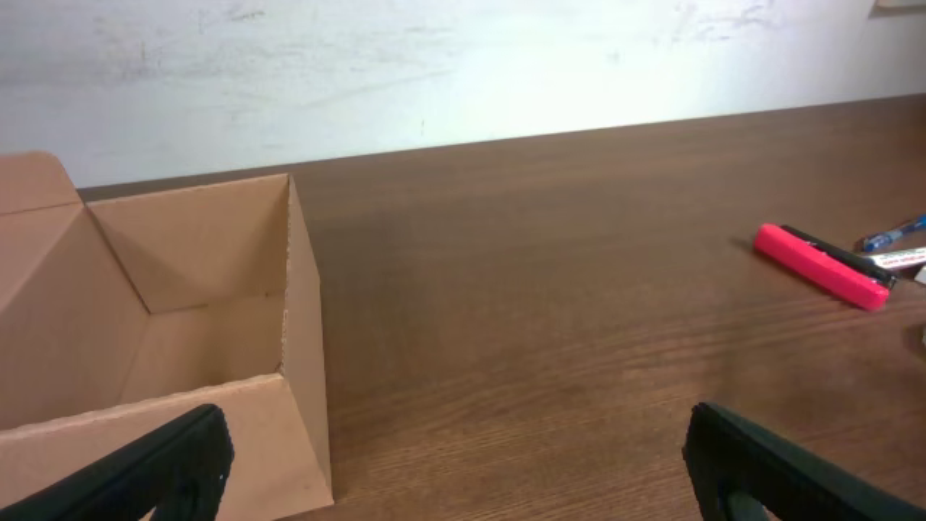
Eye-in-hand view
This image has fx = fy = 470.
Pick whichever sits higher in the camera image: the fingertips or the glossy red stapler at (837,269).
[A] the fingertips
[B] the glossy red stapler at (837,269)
B
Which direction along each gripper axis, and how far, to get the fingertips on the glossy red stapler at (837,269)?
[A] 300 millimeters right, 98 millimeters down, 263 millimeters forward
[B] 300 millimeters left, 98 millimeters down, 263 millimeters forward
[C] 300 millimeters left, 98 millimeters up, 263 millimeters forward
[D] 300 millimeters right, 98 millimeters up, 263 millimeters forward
A
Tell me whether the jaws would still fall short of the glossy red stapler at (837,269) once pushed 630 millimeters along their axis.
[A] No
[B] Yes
A
